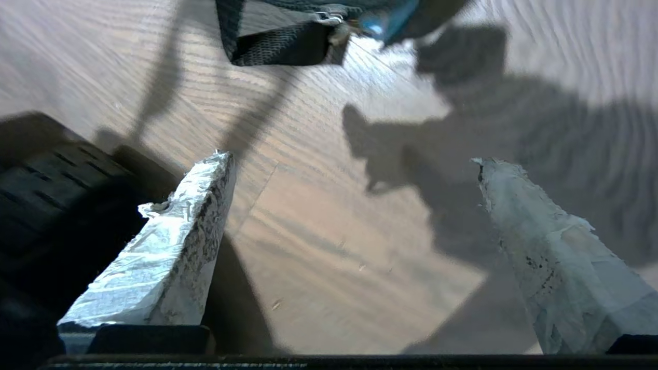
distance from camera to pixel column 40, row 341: 22.0 centimeters
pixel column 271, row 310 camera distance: 44.1 centimeters
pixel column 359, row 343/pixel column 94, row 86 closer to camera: pixel column 94, row 86
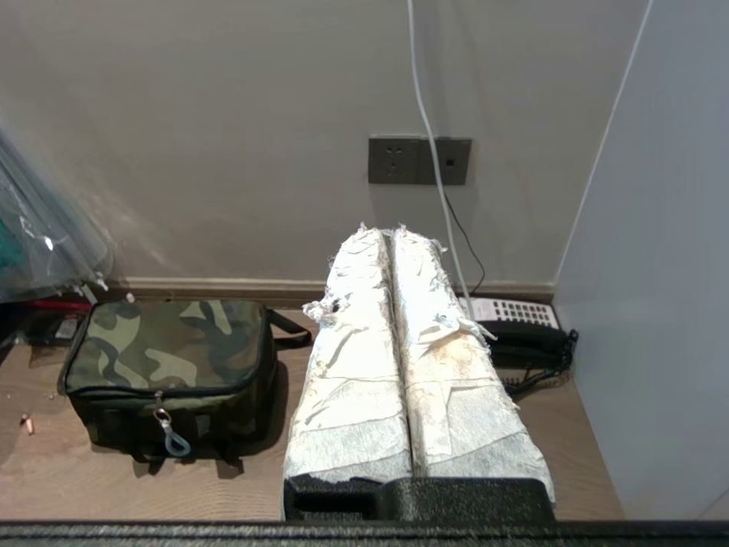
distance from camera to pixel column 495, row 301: 105.3 centimeters
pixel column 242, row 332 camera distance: 81.9 centimeters
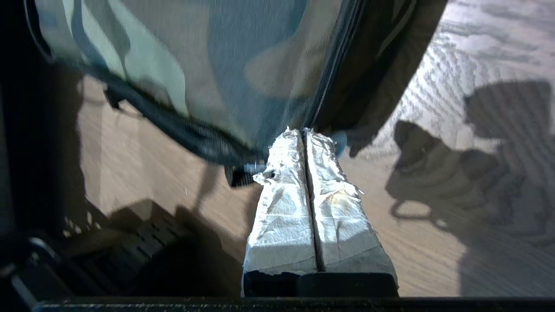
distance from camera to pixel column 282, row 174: 9.5 centimeters
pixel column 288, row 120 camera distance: 17.4 centimeters
